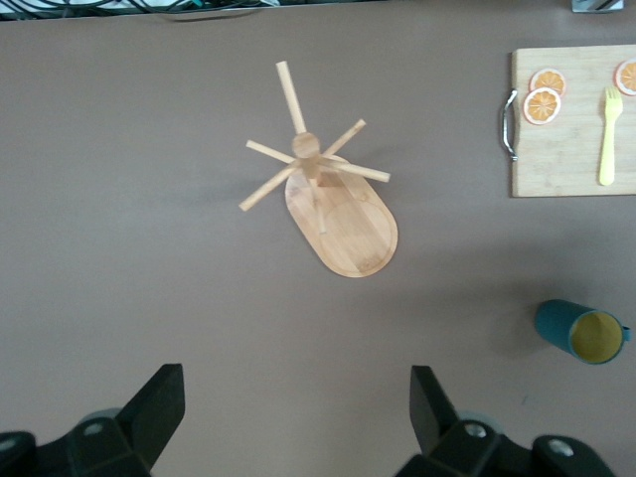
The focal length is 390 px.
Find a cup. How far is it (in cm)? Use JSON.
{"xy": [588, 333], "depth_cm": 61.3}
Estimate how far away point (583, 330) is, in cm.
62.2
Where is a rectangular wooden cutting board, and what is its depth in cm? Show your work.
Pixel: (557, 151)
Edge pixels: (573, 48), (573, 195)
Size in the image = 195 − 48 = 147 px
Real size ≈ 23.6 cm
Distance = focal length × real size / size in the image = 390 × 23.6 / 147 = 62.6 cm
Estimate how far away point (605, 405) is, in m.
0.664
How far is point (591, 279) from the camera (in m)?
0.654
